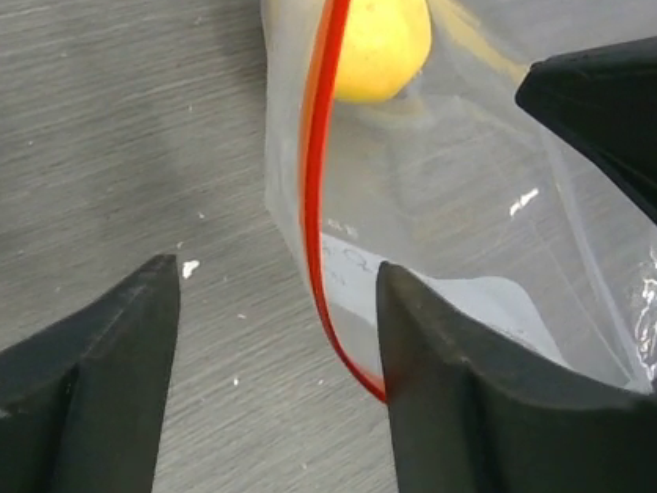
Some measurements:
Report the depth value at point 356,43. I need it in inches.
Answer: 11.4 inches.
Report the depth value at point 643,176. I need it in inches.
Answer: 6.3 inches.
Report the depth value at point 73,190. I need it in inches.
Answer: 11.0 inches.
